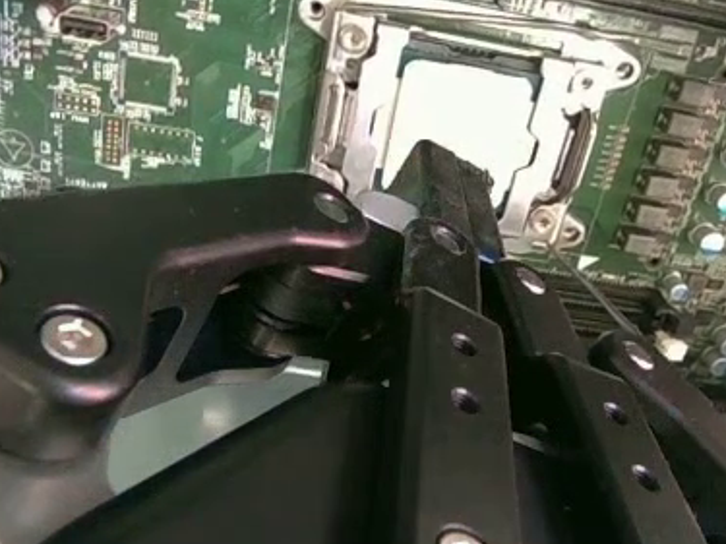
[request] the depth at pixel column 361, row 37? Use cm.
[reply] Approximately 21.7 cm.
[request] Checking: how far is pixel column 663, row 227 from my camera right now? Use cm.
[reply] About 25.3 cm.
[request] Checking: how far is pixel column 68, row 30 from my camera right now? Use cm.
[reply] The camera is 20.9 cm from pixel column 68, row 30.
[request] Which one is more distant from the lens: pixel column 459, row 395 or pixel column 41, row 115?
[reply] Pixel column 41, row 115 is further.
